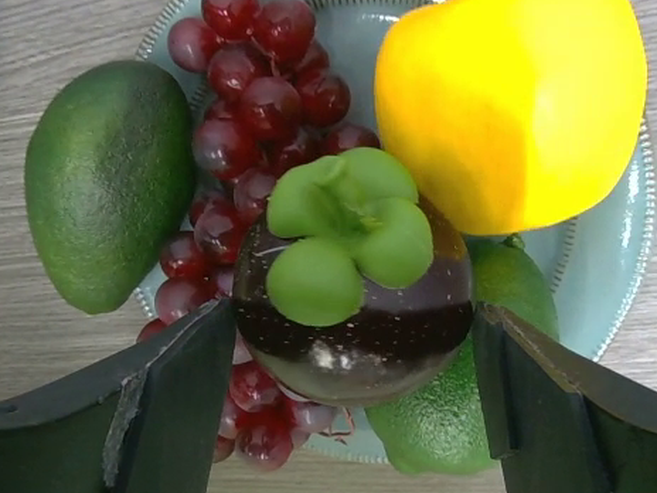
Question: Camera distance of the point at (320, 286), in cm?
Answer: 12.1 cm

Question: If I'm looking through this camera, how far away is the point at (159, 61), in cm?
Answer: 22.3 cm

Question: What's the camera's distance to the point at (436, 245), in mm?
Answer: 136 mm

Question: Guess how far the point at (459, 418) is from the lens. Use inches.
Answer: 6.9 in

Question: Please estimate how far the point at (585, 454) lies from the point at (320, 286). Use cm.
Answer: 6.4 cm

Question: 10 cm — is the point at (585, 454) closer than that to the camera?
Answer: yes

